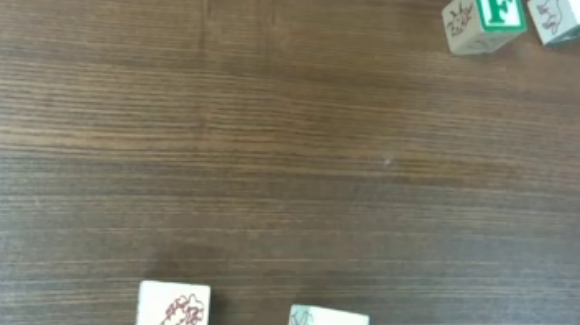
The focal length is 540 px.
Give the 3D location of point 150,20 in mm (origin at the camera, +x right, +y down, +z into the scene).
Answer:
(-73, -74, 278)

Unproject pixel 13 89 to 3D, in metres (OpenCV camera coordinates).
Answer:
(-0.133, -0.035, 0.248)

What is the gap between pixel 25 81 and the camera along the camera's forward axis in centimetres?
25.1

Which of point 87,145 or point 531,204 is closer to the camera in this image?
point 87,145

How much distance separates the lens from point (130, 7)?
276mm

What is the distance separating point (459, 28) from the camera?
1.048 ft

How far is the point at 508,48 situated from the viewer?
1.121 feet

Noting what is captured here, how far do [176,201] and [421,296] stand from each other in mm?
138

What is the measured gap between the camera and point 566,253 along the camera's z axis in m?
0.319

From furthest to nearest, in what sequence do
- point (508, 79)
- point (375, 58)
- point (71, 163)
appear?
point (508, 79) → point (375, 58) → point (71, 163)

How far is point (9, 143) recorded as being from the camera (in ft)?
0.792

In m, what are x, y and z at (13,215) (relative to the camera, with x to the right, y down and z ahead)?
(-0.127, 0.025, 0.234)

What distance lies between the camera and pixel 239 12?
294 mm

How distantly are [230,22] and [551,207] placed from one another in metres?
0.213

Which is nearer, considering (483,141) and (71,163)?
(71,163)

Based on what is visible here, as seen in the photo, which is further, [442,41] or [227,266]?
[442,41]

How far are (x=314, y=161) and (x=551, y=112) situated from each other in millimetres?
158

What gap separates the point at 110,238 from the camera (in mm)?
245

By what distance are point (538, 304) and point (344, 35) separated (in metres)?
0.186

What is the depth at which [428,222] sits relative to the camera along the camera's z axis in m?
0.297

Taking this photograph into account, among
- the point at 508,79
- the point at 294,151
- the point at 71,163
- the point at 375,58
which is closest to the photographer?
the point at 71,163

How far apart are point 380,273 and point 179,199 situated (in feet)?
0.364

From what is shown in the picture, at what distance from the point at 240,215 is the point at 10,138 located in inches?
4.58
